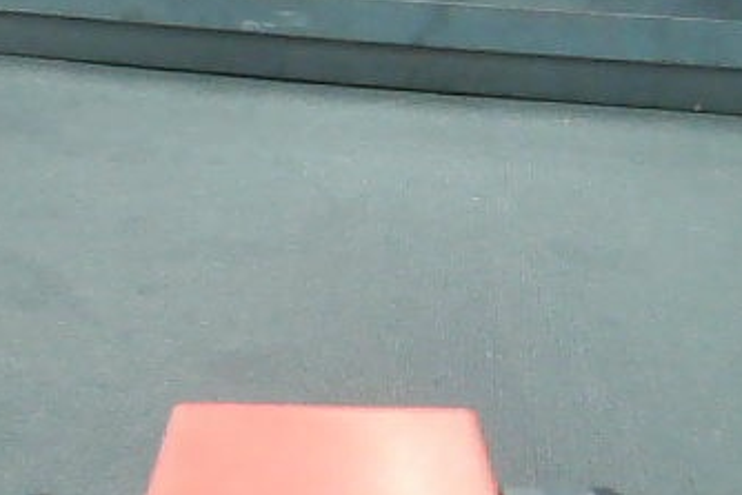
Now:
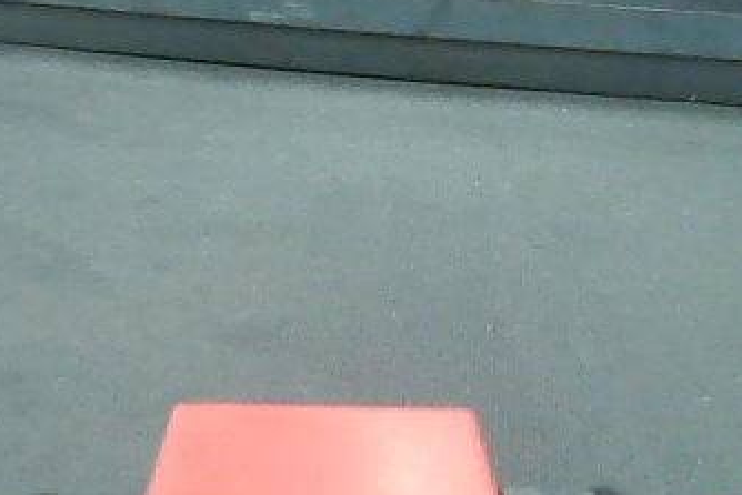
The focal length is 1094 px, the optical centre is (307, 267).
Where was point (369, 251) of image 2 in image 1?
[364, 272]
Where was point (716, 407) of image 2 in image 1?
[727, 440]
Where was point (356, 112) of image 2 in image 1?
[351, 124]
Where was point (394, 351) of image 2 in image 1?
[389, 381]
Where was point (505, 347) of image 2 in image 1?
[505, 375]
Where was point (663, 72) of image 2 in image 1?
[667, 81]
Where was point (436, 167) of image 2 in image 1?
[433, 182]
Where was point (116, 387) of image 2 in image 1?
[97, 421]
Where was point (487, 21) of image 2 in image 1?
[486, 29]
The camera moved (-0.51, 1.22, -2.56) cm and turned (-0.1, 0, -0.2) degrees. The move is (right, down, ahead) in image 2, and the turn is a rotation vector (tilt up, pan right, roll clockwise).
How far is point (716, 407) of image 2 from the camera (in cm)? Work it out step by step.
In image 1: (727, 440)
Lens distortion: small
Corrected for the turn = (727, 440) rotated by (0.1, 0, 0.2) degrees = (726, 440)
Shift in y = 440 − 407 = 33 px
Pixels from centre = 440 − 267 = 173 px
Depth = (focal length × move down − pixels from centre × move ahead) / shift = (1094 × 1.22 − 173 × (-2.56)) / 33 = (1334.68 − (-442.88)) / 33 = 1777.56 / 33 = 53.9 cm
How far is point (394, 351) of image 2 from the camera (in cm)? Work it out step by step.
In image 1: (389, 381)
Lens distortion: small
Corrected for the turn = (389, 381) rotated by (0.1, 0, 0.2) degrees = (389, 379)
Shift in y = 379 − 351 = 28 px
Pixels from centre = 379 − 267 = 112 px
Depth = (focal length × move down − pixels from centre × move ahead) / shift = (1094 × 1.22 − 112 × (-2.56)) / 28 = (1334.68 − (-286.72)) / 28 = 1621.4 / 28 = 57.9 cm
